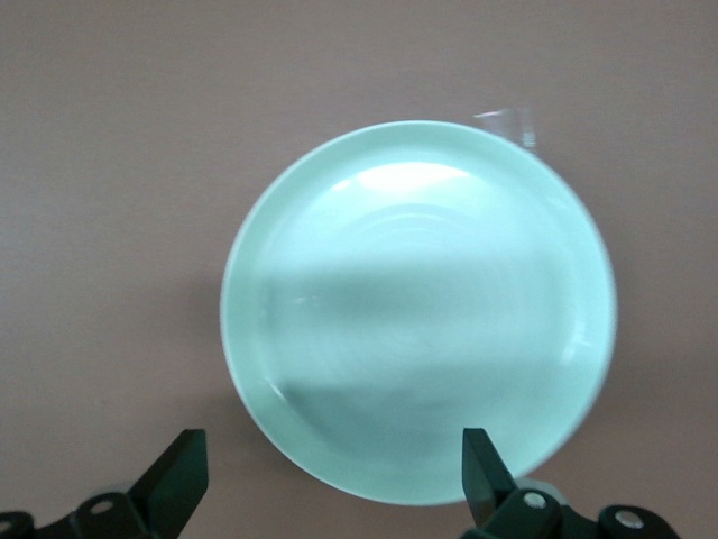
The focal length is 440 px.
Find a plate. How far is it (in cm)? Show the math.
Location: (420, 291)
Endpoints: (235, 382), (600, 239)
Span in the image = √((600 - 235)² + (382 - 239)²) = 392 px
Real span ≈ 18.7 cm
Distance from the camera = focal length · real span / span in the image = 440 · 18.7 / 392 = 21.0 cm
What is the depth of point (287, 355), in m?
0.221
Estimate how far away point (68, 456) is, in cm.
24.0
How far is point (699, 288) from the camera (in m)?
0.219
